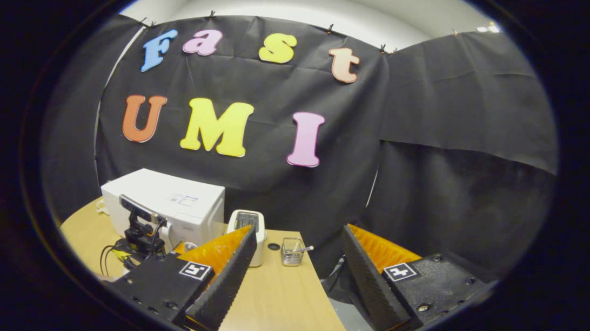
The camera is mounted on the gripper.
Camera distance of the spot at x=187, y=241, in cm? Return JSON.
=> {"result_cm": 38.1}
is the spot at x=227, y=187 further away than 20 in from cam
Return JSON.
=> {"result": true}
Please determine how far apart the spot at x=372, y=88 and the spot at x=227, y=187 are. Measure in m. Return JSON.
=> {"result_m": 1.071}
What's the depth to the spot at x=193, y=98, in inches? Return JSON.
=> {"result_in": 29.4}
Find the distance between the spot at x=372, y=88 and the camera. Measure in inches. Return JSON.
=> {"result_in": 34.6}
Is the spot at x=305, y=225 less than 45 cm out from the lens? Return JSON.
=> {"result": false}
